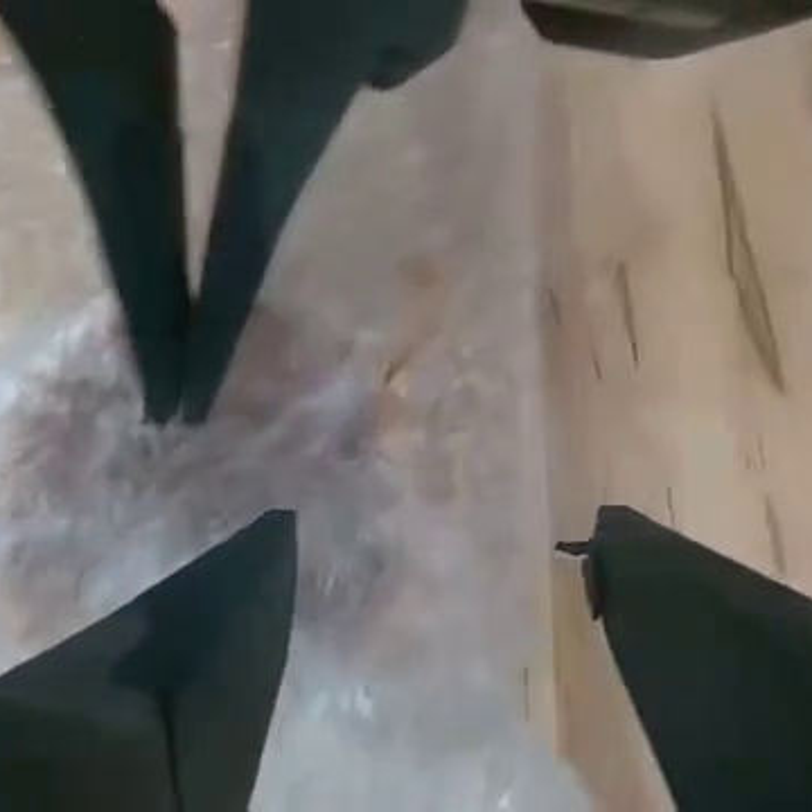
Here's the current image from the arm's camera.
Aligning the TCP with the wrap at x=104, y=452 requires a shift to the left.
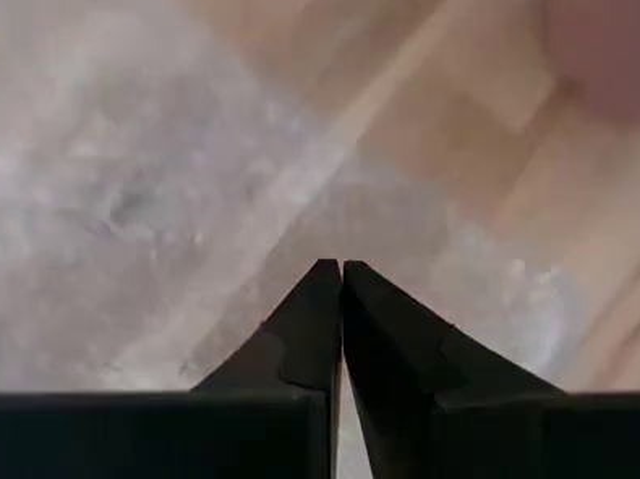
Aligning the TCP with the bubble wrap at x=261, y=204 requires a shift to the left.
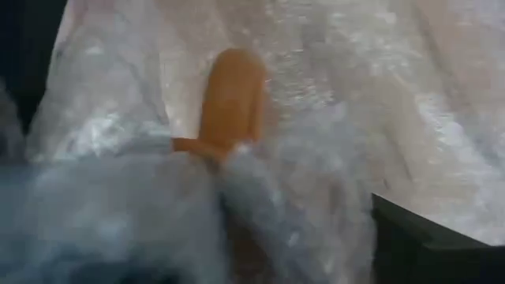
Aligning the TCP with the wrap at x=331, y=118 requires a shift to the right.
